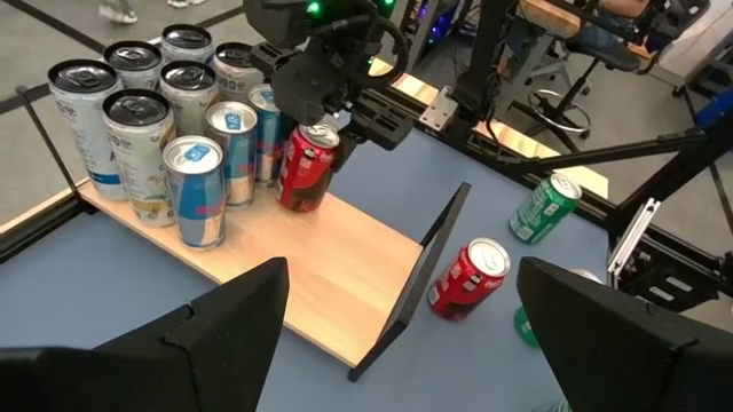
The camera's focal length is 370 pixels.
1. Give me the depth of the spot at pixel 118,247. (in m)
Roughly 0.461 m from the viewpoint.
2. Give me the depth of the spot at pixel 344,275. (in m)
Roughly 0.473 m from the viewpoint.
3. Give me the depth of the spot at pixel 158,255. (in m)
Roughly 0.468 m from the viewpoint.
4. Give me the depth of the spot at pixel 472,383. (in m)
Roughly 0.470 m from the viewpoint.
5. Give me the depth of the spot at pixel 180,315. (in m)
Roughly 0.069 m from the viewpoint.
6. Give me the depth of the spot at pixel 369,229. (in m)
Roughly 0.528 m from the viewpoint.
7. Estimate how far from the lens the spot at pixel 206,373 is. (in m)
Approximately 0.063 m.
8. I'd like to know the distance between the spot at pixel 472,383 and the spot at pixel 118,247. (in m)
Around 0.479 m.
